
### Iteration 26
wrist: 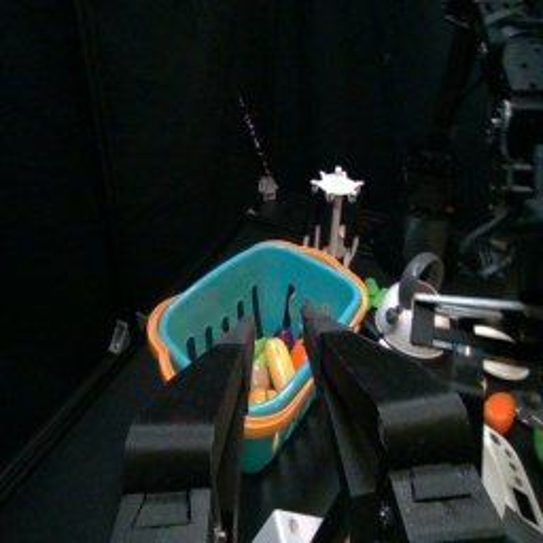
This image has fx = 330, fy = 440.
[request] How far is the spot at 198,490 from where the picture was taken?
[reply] 2.7 inches

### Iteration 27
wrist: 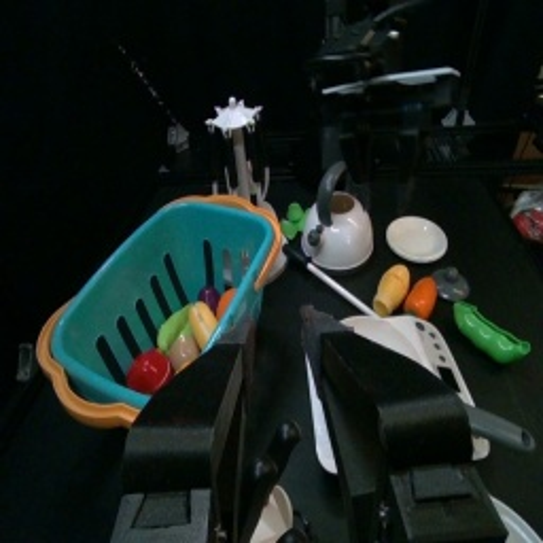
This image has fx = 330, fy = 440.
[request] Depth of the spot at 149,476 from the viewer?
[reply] 2.7 inches

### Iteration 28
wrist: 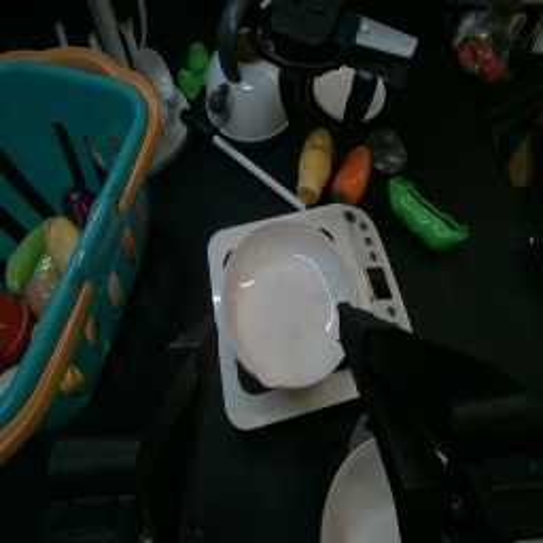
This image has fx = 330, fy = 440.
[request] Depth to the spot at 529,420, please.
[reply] 2.9 inches
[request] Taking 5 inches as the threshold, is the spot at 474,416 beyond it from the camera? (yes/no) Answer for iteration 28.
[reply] no
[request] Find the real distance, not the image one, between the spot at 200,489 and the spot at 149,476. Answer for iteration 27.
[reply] 0.4 inches
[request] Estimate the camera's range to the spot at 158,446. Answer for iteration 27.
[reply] 2.8 inches
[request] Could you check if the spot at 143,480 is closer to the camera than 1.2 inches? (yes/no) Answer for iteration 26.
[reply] no
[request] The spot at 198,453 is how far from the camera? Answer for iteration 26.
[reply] 2.7 inches
